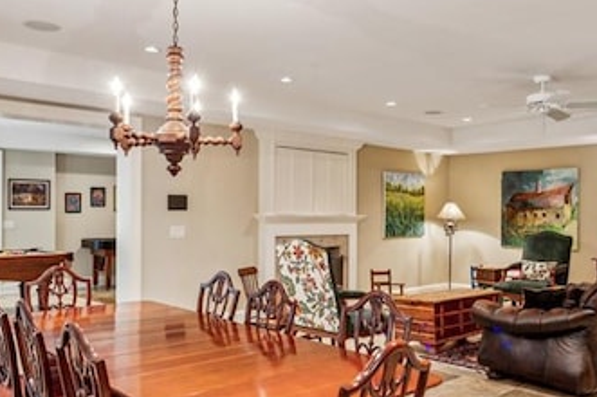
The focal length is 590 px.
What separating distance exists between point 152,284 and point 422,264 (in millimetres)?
4939

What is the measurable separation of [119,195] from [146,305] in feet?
8.29

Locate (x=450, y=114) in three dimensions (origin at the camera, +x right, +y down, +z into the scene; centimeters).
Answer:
(196, -107, 756)

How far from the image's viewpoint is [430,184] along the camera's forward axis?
31.9 ft

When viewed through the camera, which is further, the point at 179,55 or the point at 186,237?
the point at 186,237

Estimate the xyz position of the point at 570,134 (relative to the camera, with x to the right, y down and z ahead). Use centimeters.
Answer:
(351, -82, 751)

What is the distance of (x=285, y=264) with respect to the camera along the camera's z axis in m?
5.20

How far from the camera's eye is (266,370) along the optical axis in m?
2.25

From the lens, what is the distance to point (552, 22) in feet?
13.1

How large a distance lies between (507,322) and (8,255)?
561 cm

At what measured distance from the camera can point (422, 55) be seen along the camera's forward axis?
4.80 metres

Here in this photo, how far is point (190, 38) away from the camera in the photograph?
4.38 m

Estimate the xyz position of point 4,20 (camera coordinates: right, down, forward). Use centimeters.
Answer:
(-199, -120, 406)

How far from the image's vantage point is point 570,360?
13.5 ft

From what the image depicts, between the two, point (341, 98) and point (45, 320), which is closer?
point (45, 320)

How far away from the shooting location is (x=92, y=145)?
952 cm

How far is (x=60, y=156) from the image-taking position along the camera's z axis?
10.5 m

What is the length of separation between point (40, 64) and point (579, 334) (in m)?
4.62

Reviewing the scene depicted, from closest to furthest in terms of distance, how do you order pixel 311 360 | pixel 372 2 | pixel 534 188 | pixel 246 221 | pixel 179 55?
pixel 311 360 → pixel 179 55 → pixel 372 2 → pixel 246 221 → pixel 534 188

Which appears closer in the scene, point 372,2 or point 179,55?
point 179,55

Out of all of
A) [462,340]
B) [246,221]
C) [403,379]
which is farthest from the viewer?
[246,221]

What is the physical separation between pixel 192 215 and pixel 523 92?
3.78m

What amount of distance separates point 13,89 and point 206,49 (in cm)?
172
